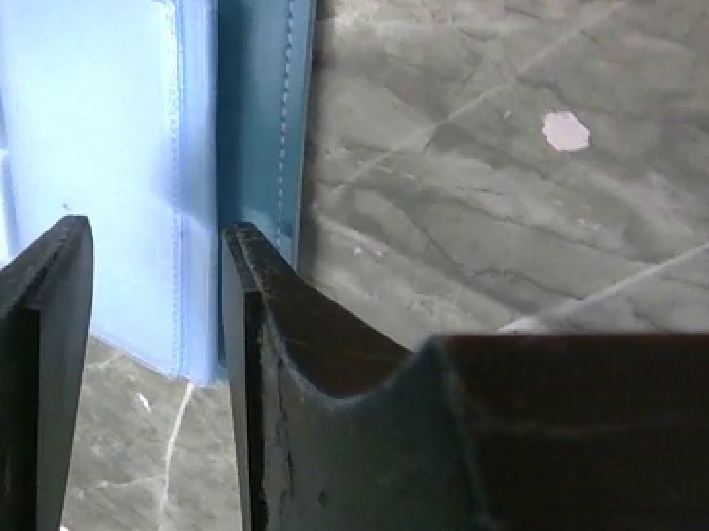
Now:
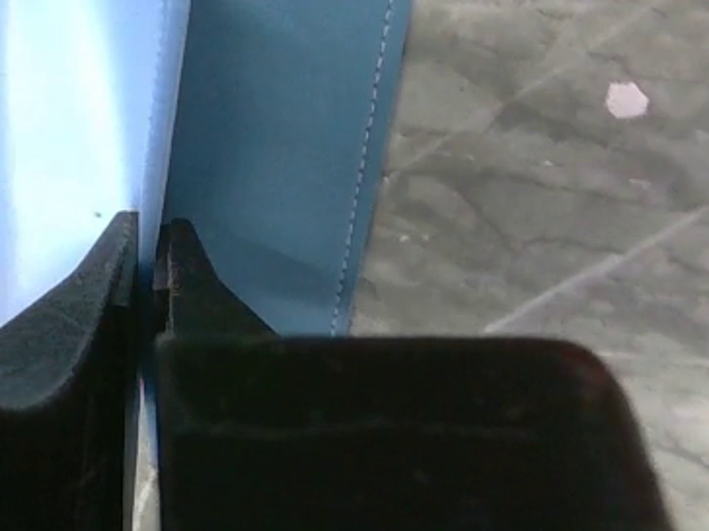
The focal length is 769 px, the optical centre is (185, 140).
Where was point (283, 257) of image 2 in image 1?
hidden
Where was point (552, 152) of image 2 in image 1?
[491, 180]
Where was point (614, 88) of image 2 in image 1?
[550, 117]
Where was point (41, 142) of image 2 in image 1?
[48, 128]
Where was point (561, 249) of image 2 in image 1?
[513, 285]
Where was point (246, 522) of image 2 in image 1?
on the gripper
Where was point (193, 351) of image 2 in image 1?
on the gripper
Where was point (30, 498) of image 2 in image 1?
on the gripper
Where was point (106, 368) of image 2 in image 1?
on the gripper
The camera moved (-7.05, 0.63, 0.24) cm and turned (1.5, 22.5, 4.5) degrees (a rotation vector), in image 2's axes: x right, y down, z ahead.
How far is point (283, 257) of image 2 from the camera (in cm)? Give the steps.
Same point in image 1: hidden, so can't triangulate
Estimated depth ≈ 16.1 cm
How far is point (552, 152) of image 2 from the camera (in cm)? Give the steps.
Same point in image 1: (491, 180)
Lens distortion: small
Without the rotation = (491, 180) rotated by (-1.5, -22.5, -4.5) degrees = (177, 186)
Parallax in x = 177 − 552 = -375 px
Pixels from centre = 177 − 185 = -8 px
Depth = (focal length × move right − pixels from centre × move ahead) ÷ parallax = (769 × (-7.05) − (-8) × 0.24) ÷ (-375) = (-5421.45 − (-1.92)) ÷ (-375) = -5419.53 ÷ (-375) = 14.5 cm
